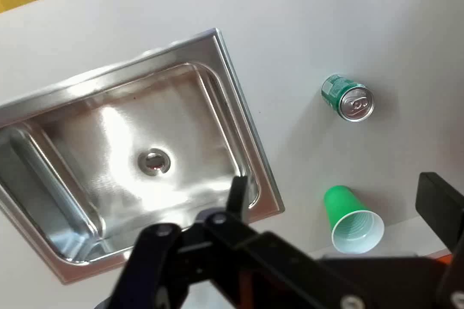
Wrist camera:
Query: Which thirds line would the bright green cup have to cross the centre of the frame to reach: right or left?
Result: Left.
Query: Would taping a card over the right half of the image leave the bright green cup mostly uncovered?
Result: No.
